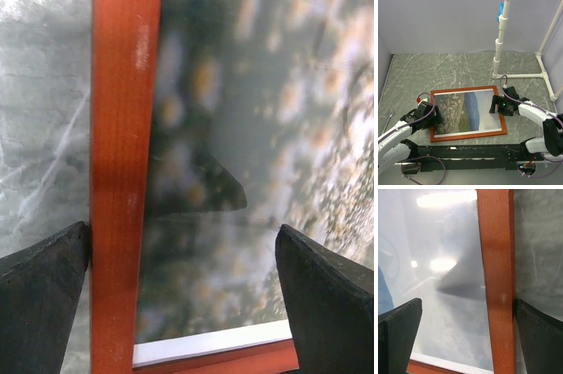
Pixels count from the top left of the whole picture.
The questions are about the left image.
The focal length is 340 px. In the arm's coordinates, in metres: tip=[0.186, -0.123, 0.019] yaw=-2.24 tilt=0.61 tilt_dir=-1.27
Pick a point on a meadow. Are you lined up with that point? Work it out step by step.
Meadow: at (304, 117)
Spot straight below the gripper: (176, 219)
Gap right in the picture ~ 0.062 m
Gap up in the picture ~ 0.044 m
Picture right, in the arm's axes = (cos(yaw), sin(yaw)) = (cos(-2.24), sin(-2.24)) = (-0.620, -0.784)
Picture up, in the arm's axes = (-sin(yaw), cos(yaw)) = (0.784, -0.620)
Move = gap right * picture right + gap up * picture up = 0.062 * (-0.620, -0.784) + 0.044 * (0.784, -0.620) = (-0.004, -0.076) m
Target = tip + move = (0.186, -0.123) + (-0.004, -0.076) = (0.182, -0.199) m
Length of the move = sqrt((-0.004)**2 + (-0.076)**2) = 0.076 m
Lined up (within 0.02 m)? 0.076 >= 0.02, so no
